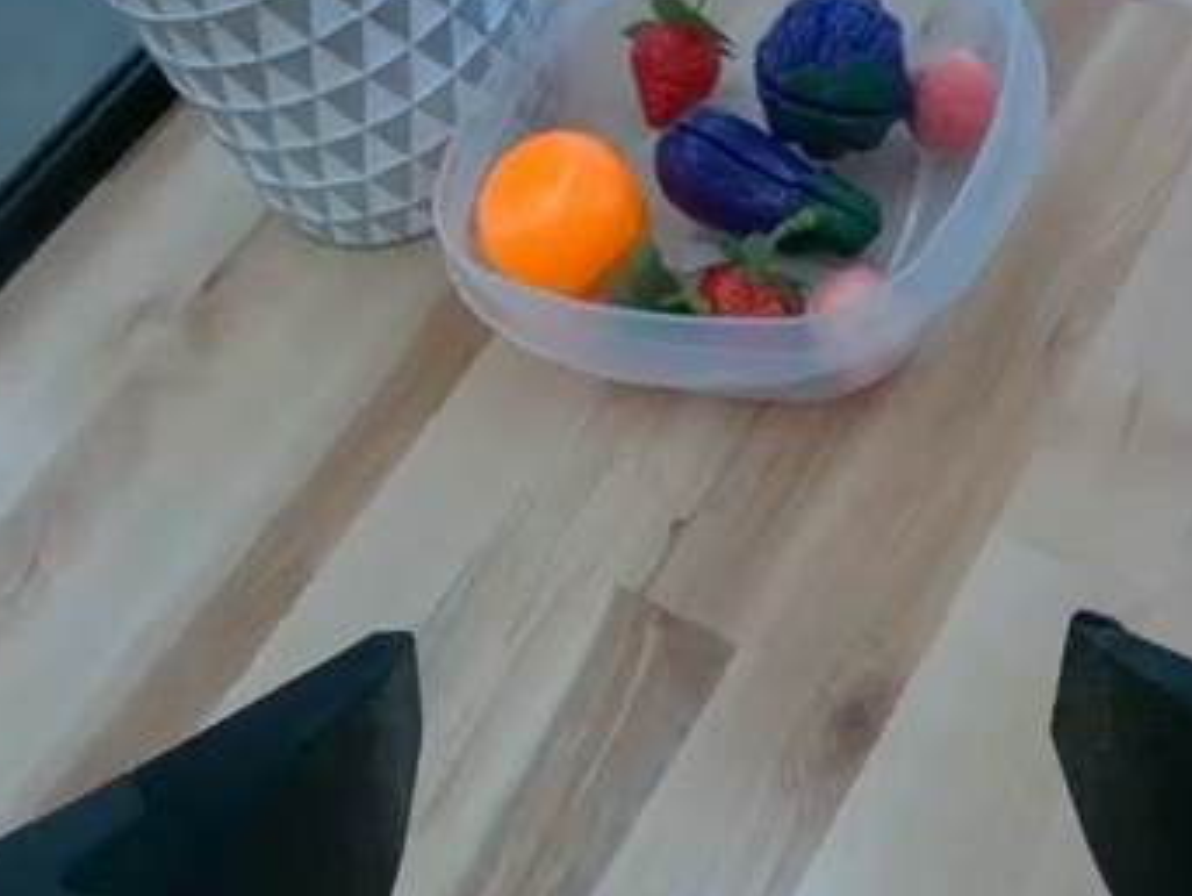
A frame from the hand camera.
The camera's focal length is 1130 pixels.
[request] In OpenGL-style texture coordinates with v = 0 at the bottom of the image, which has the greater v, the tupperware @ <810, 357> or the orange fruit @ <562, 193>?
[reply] the orange fruit
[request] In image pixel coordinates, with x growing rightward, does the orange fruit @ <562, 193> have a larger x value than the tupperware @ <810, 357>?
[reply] no
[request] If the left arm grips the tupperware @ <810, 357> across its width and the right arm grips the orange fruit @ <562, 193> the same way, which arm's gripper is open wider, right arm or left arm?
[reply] left arm
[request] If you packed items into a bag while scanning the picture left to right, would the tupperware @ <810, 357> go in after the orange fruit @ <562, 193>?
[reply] yes
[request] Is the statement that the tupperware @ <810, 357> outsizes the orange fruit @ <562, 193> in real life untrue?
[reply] no
